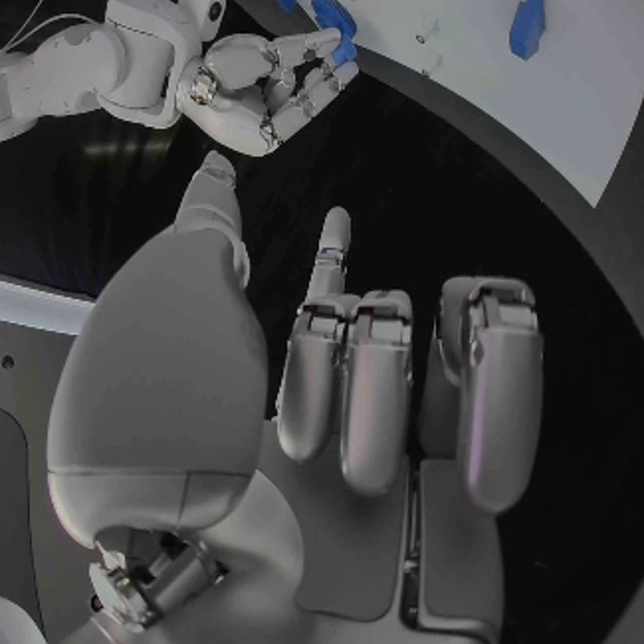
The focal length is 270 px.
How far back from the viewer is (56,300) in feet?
3.181

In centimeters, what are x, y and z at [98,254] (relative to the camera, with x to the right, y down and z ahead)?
(-116.6, -25.0, 105.6)

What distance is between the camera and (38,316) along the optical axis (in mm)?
870

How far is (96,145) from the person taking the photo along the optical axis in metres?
0.729

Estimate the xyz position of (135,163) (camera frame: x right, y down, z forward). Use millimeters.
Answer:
(-818, -555, 901)

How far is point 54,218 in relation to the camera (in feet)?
2.542

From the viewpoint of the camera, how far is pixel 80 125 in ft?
2.074

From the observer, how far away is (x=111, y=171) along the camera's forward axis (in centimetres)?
84.8

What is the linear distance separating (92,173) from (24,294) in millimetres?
719

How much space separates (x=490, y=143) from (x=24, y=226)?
1611 millimetres

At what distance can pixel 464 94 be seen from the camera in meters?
0.196

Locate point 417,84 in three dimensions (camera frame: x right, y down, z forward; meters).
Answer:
(0.127, -0.219, 0.264)

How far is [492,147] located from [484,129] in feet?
0.073

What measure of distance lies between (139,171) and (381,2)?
121.1cm

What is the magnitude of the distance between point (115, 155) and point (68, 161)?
0.219 meters

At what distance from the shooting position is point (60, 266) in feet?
3.075

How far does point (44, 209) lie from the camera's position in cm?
71.2
